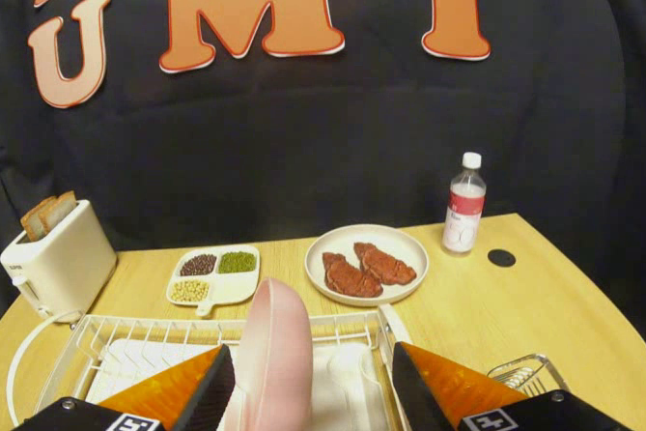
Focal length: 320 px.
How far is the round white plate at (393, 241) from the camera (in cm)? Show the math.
Actual size ≈ 19.0 cm
Opposite edges: (305, 265), (428, 265)
Size in pixels = 428 − 305 = 123 px
Distance from the camera = focal length × actual size ÷ size in pixels = 320 × 19.0 ÷ 123 = 49.4 cm
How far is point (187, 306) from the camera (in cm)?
42.4
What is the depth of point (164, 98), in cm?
50.6
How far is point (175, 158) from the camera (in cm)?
57.4
